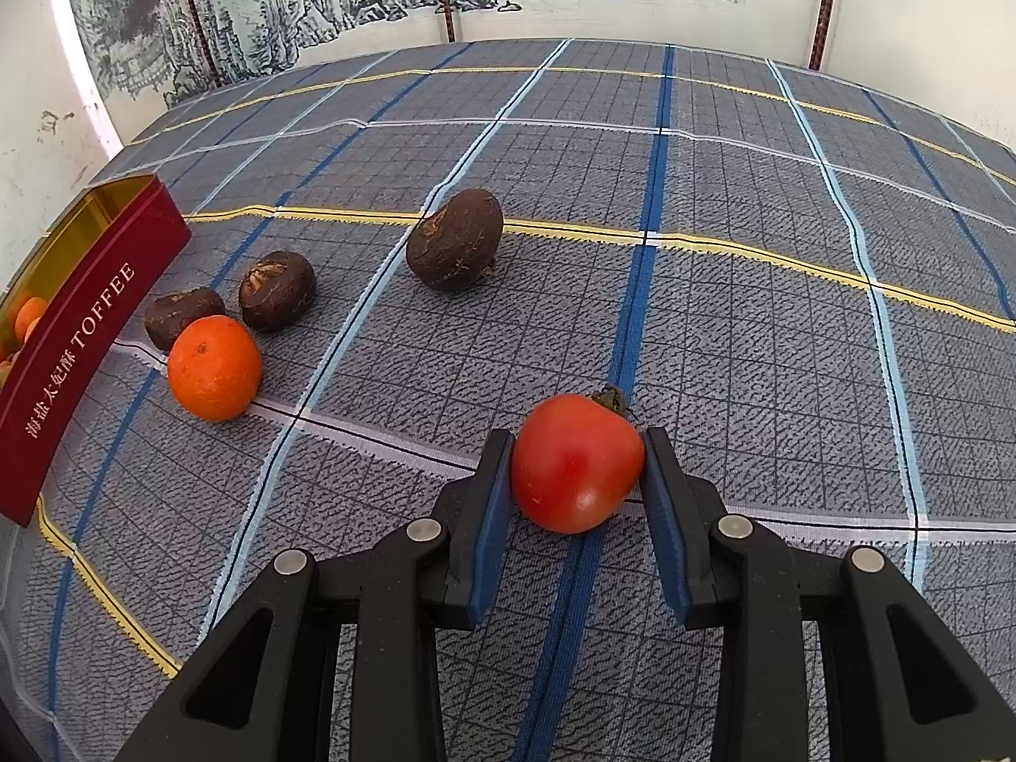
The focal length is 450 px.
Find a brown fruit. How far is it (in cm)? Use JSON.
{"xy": [453, 244], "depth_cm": 15.0}
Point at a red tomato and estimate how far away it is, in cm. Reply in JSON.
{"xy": [576, 464], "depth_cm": 9.8}
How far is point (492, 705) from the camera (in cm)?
8.1
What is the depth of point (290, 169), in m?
0.248
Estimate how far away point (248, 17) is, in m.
0.462
